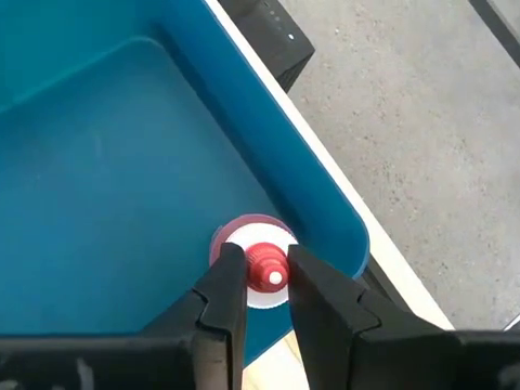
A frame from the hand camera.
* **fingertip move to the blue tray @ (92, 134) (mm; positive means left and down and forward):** 92, -18, 108
